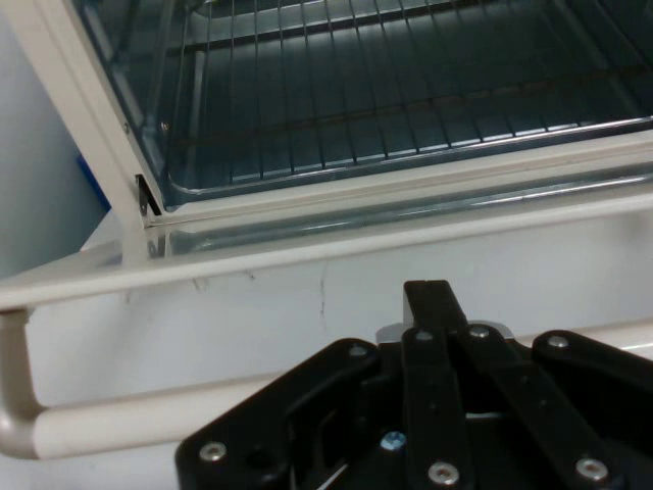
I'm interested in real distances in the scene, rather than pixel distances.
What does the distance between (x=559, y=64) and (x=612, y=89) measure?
48mm

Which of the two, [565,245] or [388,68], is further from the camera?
[388,68]

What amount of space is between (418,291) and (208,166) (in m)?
0.341

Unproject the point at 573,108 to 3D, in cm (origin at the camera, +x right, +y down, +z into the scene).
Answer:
(19.1, -10.5, 48.2)

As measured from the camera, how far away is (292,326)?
0.436m

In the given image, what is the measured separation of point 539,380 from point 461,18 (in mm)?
522

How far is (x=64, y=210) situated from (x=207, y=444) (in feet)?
2.124

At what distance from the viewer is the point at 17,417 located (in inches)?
7.91

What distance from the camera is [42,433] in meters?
0.199

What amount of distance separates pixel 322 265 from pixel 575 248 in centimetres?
18.5

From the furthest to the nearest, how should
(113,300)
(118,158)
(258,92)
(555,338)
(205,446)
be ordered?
1. (258,92)
2. (113,300)
3. (118,158)
4. (555,338)
5. (205,446)

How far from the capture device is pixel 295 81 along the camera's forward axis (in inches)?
21.53

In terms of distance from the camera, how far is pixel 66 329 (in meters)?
0.466

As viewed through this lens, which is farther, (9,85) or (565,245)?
(9,85)

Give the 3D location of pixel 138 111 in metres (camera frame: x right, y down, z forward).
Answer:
(-0.131, -0.092, 0.431)

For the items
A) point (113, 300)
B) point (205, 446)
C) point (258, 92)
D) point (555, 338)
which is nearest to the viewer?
point (205, 446)

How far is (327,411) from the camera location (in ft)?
0.428

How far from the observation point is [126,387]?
42.0 centimetres

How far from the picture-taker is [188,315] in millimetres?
457

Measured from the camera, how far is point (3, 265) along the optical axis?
59.4 cm

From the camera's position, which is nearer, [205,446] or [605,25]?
[205,446]

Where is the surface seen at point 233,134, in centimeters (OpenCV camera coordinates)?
(-7.8, -9.1, 51.1)

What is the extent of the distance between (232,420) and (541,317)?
332 millimetres
